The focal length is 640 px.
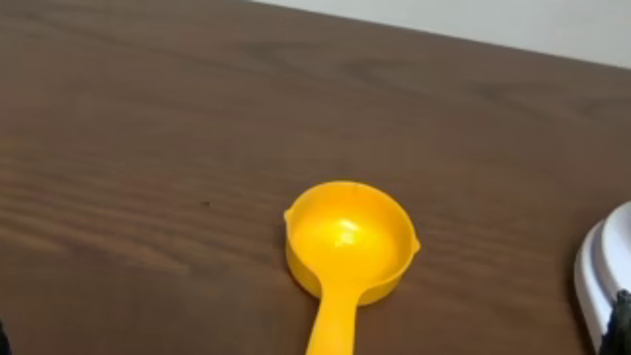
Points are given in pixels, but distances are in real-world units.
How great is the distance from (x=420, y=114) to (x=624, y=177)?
0.154 meters

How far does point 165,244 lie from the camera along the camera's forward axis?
33.1 cm

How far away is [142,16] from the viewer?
52.8cm

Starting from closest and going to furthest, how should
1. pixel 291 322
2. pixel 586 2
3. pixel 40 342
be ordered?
pixel 40 342 → pixel 291 322 → pixel 586 2

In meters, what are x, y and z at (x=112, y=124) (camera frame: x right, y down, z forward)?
(-0.129, -0.034, 0.403)

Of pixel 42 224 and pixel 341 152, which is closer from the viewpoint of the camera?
pixel 42 224

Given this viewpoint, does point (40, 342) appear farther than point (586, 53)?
No

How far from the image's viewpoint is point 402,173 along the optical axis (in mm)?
418

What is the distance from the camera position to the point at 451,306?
33.5cm

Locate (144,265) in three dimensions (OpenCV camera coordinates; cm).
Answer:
(-8.4, 4.3, 31.8)

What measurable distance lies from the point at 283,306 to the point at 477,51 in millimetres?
377

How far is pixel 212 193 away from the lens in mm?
370

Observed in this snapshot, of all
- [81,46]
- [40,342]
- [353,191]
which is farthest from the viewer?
[81,46]

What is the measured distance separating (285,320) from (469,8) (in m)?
0.405

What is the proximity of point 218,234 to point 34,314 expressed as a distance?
3.88 inches

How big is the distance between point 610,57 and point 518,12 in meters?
0.110

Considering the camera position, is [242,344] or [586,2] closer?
[242,344]

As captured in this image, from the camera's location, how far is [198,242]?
33.6 cm

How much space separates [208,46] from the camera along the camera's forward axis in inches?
20.02

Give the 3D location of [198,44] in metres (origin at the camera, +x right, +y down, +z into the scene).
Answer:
(-0.094, -0.108, 0.508)

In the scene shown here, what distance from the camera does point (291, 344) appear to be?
0.298 meters

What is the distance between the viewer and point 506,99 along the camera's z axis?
1.739ft

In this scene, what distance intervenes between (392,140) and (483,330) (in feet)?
0.532
